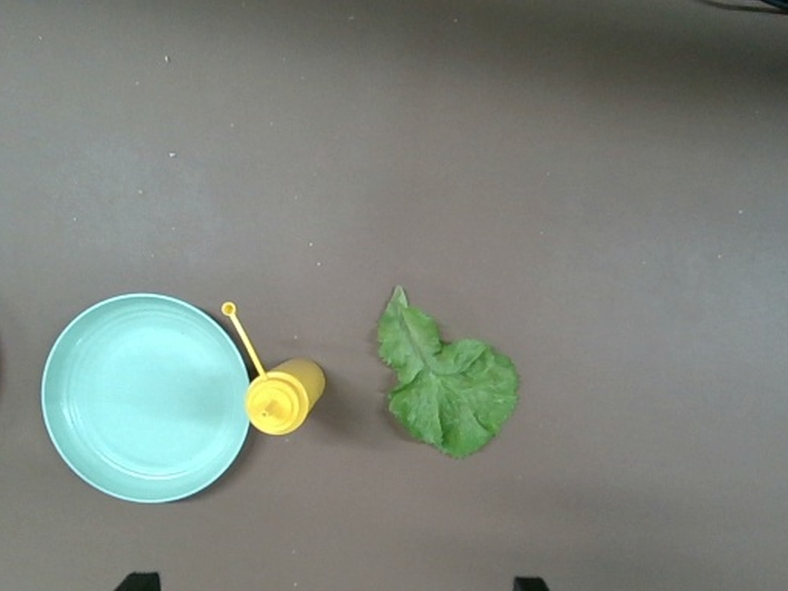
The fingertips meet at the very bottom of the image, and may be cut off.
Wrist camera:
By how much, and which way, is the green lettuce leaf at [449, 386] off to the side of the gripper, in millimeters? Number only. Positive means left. -79
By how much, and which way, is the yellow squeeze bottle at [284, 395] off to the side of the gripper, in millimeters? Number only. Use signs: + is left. +57
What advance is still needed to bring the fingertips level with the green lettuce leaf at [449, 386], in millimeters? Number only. 409
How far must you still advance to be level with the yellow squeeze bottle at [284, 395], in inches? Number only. 10.7
